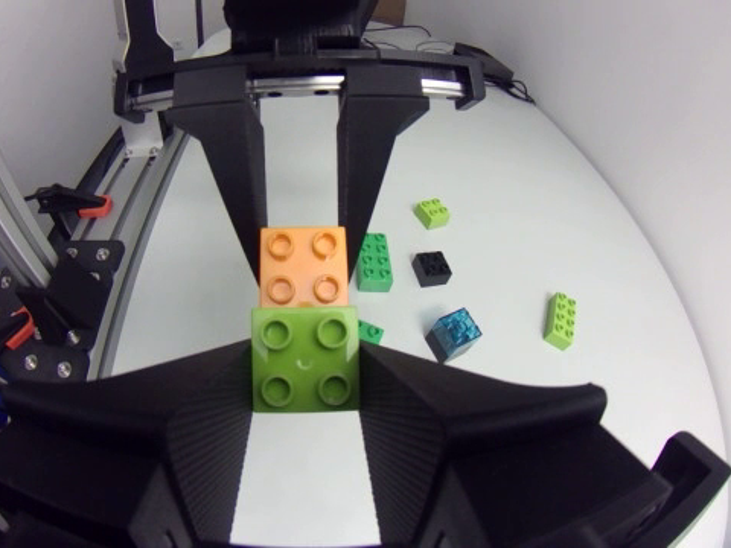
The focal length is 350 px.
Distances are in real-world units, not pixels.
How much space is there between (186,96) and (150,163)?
0.335 meters

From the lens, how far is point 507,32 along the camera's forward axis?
0.914m

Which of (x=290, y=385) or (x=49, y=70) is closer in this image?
(x=290, y=385)

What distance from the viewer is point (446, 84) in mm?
133

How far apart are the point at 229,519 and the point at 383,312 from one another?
275mm

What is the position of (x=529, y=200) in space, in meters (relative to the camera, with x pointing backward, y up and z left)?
(-0.513, 0.115, -0.271)

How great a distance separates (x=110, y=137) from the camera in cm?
149.5

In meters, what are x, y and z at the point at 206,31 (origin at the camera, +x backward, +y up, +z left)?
(-2.033, 1.934, 1.187)

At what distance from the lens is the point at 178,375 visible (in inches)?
2.21

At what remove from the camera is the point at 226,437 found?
63mm

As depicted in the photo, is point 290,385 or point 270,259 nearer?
point 290,385

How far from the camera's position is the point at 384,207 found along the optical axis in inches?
16.89

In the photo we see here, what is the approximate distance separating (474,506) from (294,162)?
477 millimetres

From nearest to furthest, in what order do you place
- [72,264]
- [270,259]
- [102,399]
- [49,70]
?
[102,399] → [270,259] → [72,264] → [49,70]

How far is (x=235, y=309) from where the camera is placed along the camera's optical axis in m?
0.304

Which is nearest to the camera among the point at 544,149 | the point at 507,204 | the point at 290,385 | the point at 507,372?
the point at 290,385

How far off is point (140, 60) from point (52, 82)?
4.247 ft

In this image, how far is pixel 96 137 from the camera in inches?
52.66

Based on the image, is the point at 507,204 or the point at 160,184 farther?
the point at 507,204

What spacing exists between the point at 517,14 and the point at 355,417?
1.246 m

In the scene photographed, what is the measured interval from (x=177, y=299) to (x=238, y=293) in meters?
0.061

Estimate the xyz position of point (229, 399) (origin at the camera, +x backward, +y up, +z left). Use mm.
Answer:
(-67, -28, 28)

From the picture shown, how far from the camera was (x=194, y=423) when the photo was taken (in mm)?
45
